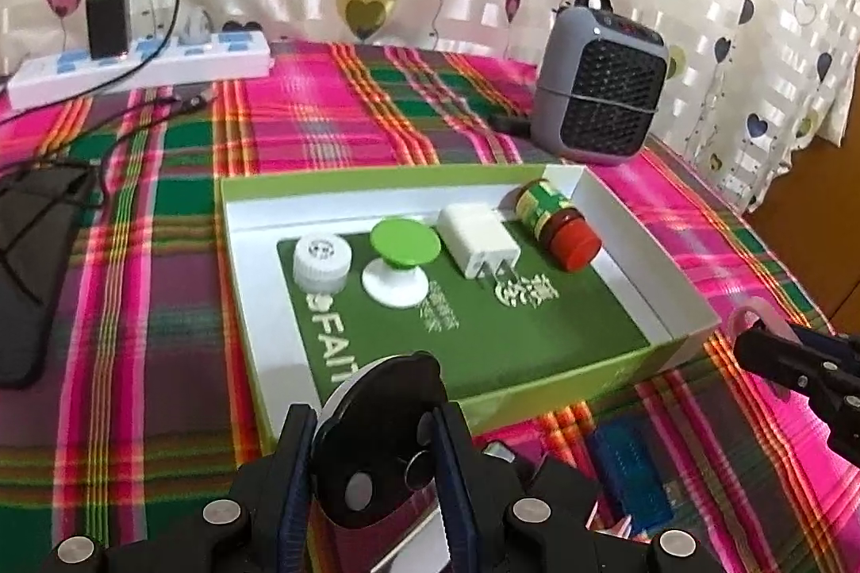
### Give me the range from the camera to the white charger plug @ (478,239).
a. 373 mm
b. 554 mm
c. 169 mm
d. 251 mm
d. 251 mm

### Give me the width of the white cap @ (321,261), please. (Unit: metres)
0.027 m

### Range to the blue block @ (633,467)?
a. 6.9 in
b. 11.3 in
a. 6.9 in

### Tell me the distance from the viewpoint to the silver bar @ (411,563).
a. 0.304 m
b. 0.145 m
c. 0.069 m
b. 0.145 m

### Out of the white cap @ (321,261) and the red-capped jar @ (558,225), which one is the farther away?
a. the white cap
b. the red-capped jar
b. the red-capped jar

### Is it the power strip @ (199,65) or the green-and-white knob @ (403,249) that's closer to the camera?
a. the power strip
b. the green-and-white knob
b. the green-and-white knob

